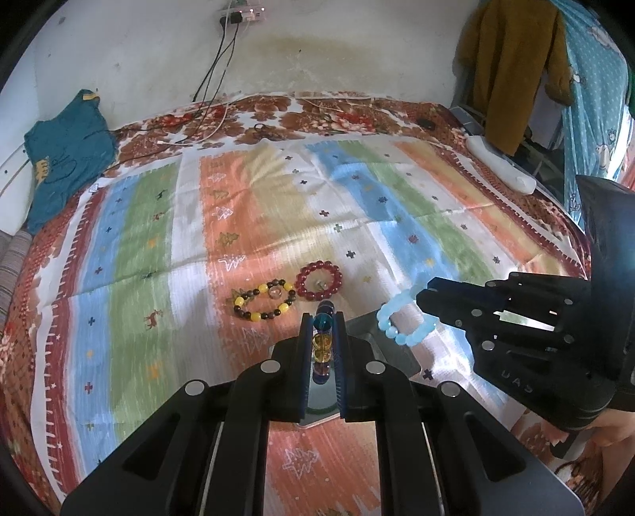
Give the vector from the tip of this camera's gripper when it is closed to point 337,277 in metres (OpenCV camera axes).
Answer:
(0.025, -0.011, 0.247)

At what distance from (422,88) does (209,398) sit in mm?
1439

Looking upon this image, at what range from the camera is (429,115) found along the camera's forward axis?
0.945m

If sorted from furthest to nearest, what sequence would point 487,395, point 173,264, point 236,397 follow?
point 173,264 → point 487,395 → point 236,397

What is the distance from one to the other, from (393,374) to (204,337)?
10.86 inches

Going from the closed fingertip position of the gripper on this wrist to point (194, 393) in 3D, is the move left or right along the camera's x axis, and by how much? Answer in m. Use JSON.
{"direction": "left", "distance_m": 0.039}

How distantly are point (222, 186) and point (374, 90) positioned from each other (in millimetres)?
919

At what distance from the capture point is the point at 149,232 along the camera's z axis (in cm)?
38.1

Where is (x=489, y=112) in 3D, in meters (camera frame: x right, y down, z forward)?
(0.803, -0.715, 0.796)

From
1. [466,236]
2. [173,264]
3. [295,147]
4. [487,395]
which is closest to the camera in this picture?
[487,395]

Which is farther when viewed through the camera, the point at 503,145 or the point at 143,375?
the point at 503,145

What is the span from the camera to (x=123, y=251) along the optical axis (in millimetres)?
345

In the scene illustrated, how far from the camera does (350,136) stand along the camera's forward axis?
0.765 meters

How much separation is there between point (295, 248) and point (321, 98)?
81.1cm

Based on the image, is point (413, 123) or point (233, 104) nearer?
point (233, 104)

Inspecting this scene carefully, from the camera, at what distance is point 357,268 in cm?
39.4

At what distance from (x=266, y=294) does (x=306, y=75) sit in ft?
3.119

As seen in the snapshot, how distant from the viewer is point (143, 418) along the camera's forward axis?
0.187 metres

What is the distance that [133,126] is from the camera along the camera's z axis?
0.629 metres

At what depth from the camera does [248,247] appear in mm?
393

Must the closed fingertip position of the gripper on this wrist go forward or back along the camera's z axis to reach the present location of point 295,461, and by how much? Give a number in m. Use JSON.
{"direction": "forward", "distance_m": 0.067}

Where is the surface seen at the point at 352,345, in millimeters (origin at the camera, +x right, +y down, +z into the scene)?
(12, 33, 92)

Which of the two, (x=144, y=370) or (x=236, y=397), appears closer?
(x=236, y=397)

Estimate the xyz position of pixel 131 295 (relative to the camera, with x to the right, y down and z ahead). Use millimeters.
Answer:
(-296, 52, 293)

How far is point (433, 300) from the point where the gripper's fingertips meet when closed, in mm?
80

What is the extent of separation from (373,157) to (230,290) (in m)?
0.572

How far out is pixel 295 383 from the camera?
2.86 inches
